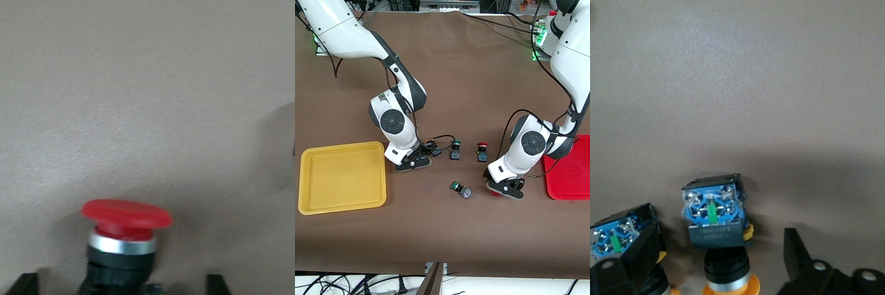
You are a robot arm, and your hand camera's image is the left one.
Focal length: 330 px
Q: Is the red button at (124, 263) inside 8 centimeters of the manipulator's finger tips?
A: yes
